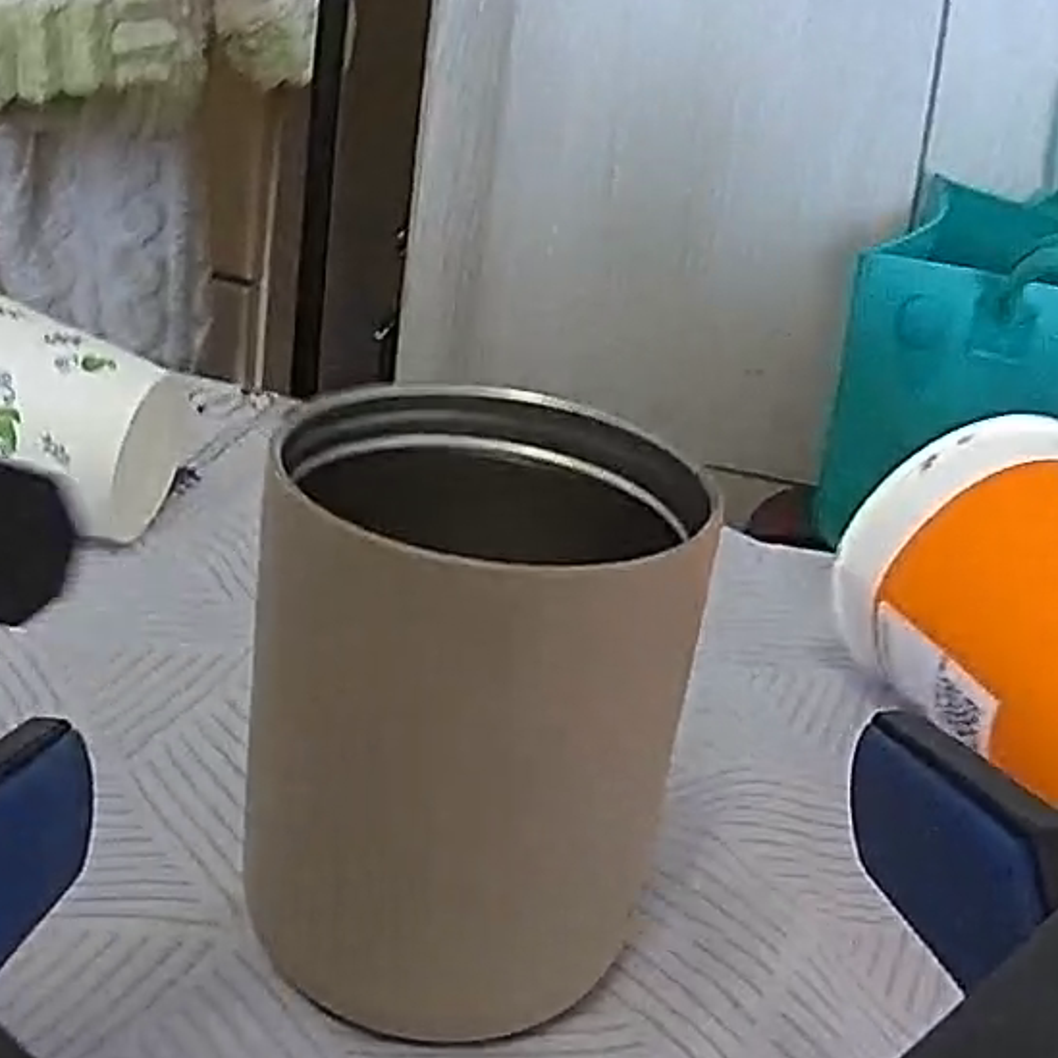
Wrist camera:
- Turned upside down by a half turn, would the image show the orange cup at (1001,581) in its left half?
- Yes
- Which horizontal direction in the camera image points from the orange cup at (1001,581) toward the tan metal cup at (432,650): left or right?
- Left
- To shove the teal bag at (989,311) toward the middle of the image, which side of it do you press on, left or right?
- Right
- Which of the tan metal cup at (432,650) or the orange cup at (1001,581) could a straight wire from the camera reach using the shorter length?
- The tan metal cup
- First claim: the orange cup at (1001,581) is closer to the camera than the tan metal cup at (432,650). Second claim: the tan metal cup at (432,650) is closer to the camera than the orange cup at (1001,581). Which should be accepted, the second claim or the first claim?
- The second claim
